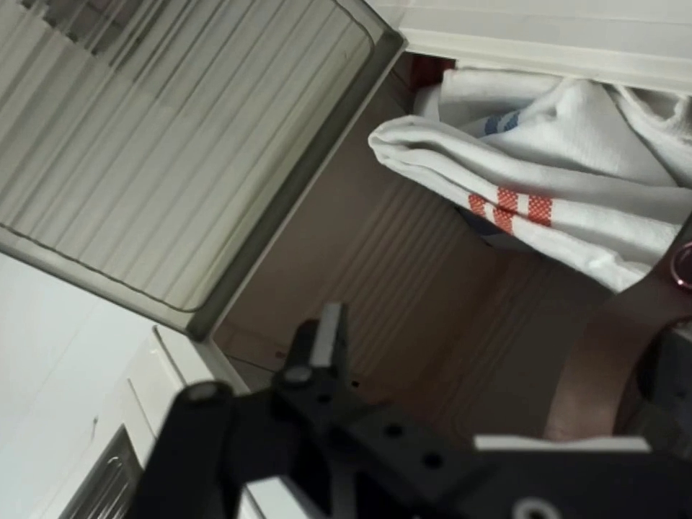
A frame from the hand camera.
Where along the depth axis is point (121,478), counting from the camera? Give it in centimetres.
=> 28.5 cm or so.
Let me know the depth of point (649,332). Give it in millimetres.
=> Around 137 mm.
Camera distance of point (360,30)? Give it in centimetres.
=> Roughly 29.0 cm from the viewpoint.
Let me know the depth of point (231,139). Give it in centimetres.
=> It's about 28.5 cm away.
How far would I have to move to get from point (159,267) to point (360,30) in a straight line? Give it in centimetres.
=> 16.7 cm or so.
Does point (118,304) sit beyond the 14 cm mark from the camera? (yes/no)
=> Yes.
